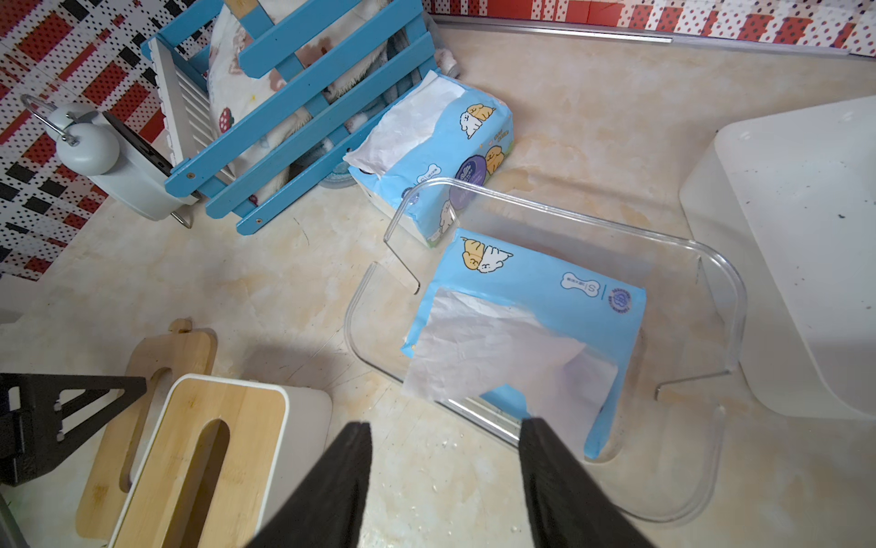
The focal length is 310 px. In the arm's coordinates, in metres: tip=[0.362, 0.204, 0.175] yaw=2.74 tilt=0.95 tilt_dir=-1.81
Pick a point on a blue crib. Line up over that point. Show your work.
Blue crib: pixel (278, 40)
Spot straight below the gripper: (490, 439)
Offset right in the image ≈ -0.147 m
Offset up in the image ≈ 0.282 m
Image right, in the arm's axes = (cos(yaw), sin(yaw)) = (cos(2.74), sin(2.74)) = (-0.920, 0.391)
Image up, in the arm's axes = (-sin(yaw), cos(yaw)) = (-0.391, -0.920)
Move = offset right × image right + offset up × image up = -0.147 × (-0.920, 0.391) + 0.282 × (-0.391, -0.920) = (0.025, -0.317) m
Target = tip + move = (0.362, 0.204) + (0.025, -0.317) = (0.387, -0.113) m
Distance to move = √(0.025² + (-0.317)²) = 0.318 m
Already lined up (within 0.02 m)? 0.318 ≥ 0.02, so no
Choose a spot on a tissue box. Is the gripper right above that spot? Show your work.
Tissue box: pixel (470, 143)
Spot straight below the gripper: (490, 439)
Offset right in the image ≈ 0.003 m
Offset up in the image ≈ 0.220 m
Image right, in the arm's axes = (cos(yaw), sin(yaw)) = (cos(2.74), sin(2.74)) = (-0.920, 0.391)
Image up, in the arm's axes = (-sin(yaw), cos(yaw)) = (-0.391, -0.920)
Move = offset right × image right + offset up × image up = 0.003 × (-0.920, 0.391) + 0.220 × (-0.391, -0.920) = (-0.089, -0.201) m
Target = tip + move = (0.362, 0.204) + (-0.089, -0.201) = (0.273, 0.003) m
Distance to move = √((-0.089)² + (-0.201)²) = 0.220 m
Lined up (within 0.02 m)? 0.220 ≥ 0.02, so no
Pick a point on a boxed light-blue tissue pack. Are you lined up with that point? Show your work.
Boxed light-blue tissue pack: pixel (585, 305)
Spot straight below the gripper: (490, 439)
Offset right in the image ≈ 0.071 m
Offset up in the image ≈ 0.071 m
Image right, in the arm's axes = (cos(yaw), sin(yaw)) = (cos(2.74), sin(2.74)) = (-0.920, 0.391)
Image up, in the arm's axes = (-sin(yaw), cos(yaw)) = (-0.391, -0.920)
Move = offset right × image right + offset up × image up = 0.071 × (-0.920, 0.391) + 0.071 × (-0.391, -0.920) = (-0.093, -0.038) m
Target = tip + move = (0.362, 0.204) + (-0.093, -0.038) = (0.269, 0.166) m
Distance to move = √((-0.093)² + (-0.038)²) = 0.100 m
Lined up (within 0.02 m)? 0.100 ≥ 0.02, so no
